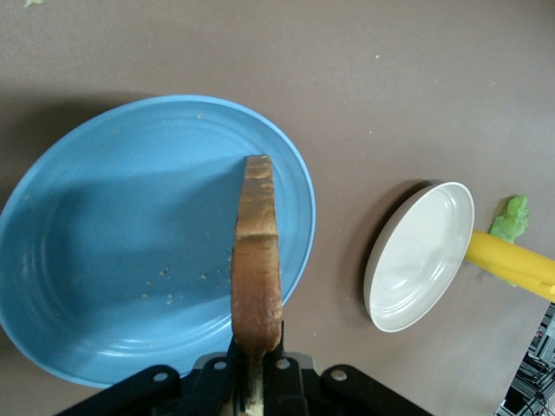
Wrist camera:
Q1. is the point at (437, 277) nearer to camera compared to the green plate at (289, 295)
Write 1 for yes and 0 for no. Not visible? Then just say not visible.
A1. not visible

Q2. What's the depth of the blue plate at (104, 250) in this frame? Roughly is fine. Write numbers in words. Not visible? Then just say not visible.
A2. eight inches

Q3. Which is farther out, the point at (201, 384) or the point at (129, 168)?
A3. the point at (129, 168)

